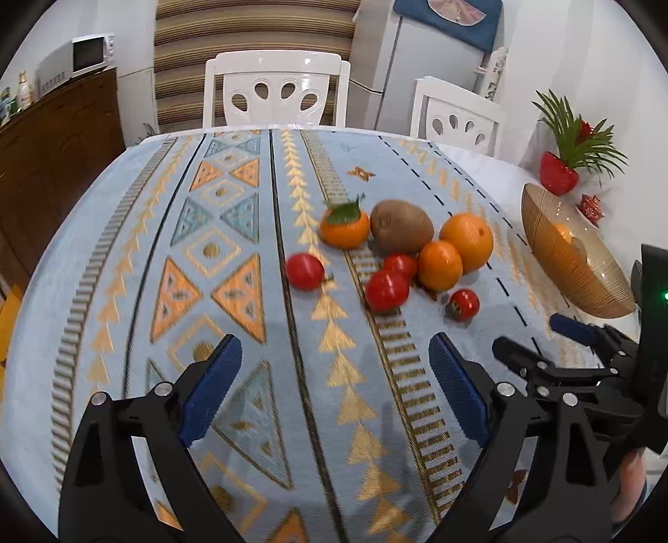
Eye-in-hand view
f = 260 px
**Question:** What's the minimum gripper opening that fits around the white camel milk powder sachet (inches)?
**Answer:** not visible

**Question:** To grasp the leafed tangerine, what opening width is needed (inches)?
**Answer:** 1.9 inches

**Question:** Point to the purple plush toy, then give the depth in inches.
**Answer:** not in the image

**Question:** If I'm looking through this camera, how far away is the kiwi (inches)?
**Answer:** 8.4 inches

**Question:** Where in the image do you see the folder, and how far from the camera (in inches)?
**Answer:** not found

